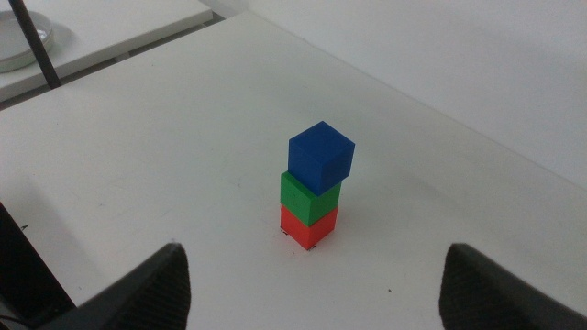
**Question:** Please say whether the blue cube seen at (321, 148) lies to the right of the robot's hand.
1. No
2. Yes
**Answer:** 2

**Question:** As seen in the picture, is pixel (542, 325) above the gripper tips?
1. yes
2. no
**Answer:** 2

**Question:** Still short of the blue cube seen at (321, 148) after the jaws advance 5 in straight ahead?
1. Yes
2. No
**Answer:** 1

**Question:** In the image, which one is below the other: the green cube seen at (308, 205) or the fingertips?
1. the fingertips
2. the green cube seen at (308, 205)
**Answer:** 1

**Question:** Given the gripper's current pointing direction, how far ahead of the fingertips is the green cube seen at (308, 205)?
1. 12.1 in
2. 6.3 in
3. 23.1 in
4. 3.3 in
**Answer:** 1

